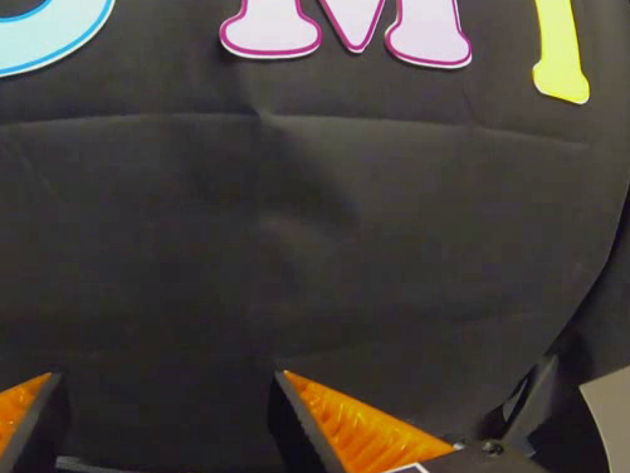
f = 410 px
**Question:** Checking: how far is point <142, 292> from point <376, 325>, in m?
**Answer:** 0.356

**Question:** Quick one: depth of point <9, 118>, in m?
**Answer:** 0.341

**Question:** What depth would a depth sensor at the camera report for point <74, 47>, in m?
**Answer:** 0.336

